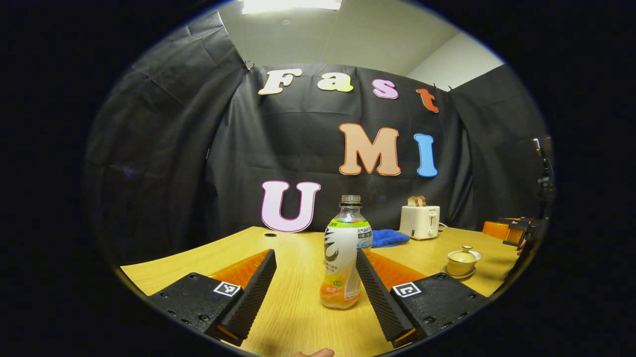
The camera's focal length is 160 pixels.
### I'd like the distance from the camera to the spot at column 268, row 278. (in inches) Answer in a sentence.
The spot at column 268, row 278 has a depth from the camera of 4.2 inches.

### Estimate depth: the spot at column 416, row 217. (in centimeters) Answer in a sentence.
From where the picture was taken, the spot at column 416, row 217 is about 60.6 centimeters away.

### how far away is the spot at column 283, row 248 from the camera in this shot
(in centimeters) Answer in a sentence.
The distance between the lens and the spot at column 283, row 248 is 50.7 centimeters.

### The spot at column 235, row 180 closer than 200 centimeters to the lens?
Yes

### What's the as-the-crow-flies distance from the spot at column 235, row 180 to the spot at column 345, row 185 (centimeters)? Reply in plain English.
Straight-line distance, the spot at column 235, row 180 to the spot at column 345, row 185: 59.8 centimeters.

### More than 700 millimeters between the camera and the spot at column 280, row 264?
No

